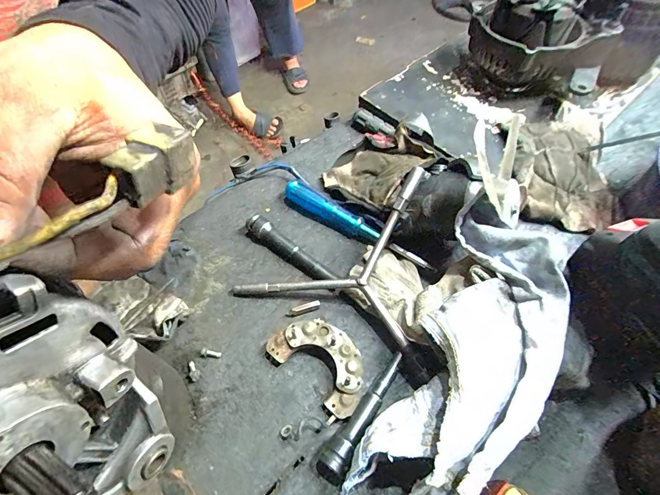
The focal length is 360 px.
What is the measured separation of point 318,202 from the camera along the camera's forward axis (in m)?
0.43

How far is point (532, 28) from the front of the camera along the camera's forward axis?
0.45 metres

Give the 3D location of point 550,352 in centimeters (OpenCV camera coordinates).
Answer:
(16.3, 7.7, 26.7)

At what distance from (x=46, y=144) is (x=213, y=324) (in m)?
0.26

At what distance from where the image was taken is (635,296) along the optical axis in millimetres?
290

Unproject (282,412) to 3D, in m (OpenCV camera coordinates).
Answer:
(-0.041, 0.143, 0.315)

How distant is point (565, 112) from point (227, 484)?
23.24 inches

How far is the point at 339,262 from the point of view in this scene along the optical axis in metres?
0.40

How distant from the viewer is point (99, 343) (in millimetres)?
156

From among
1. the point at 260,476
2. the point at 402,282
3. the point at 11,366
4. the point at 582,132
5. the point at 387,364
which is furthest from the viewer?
the point at 582,132

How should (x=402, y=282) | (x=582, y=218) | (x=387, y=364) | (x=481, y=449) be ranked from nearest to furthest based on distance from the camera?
(x=481, y=449) < (x=387, y=364) < (x=402, y=282) < (x=582, y=218)

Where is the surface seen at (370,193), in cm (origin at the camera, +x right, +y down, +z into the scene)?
(4.7, -6.3, 42.1)

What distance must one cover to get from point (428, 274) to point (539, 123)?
0.27 m

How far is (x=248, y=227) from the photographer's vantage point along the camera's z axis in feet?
1.36

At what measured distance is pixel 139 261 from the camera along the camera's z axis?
0.14 metres

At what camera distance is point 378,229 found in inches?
15.75

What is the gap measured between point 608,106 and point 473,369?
473mm

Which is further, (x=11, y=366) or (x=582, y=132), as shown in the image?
(x=582, y=132)

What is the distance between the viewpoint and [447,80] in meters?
0.55

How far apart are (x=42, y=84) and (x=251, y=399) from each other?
0.902ft

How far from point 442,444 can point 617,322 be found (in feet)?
0.65

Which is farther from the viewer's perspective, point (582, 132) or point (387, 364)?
point (582, 132)
